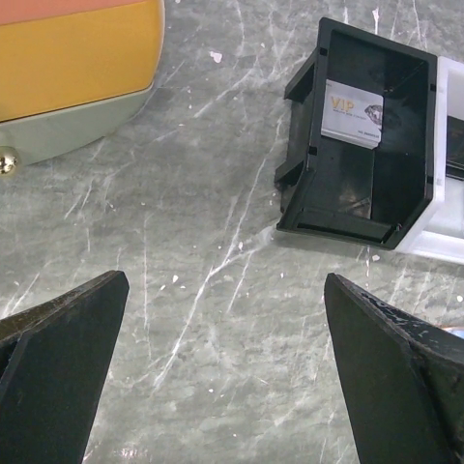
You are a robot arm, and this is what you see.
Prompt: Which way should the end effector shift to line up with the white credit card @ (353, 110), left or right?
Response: right

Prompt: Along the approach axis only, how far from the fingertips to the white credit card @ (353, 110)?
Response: 27.2 cm

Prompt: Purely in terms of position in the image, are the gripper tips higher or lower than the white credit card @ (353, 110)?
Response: lower

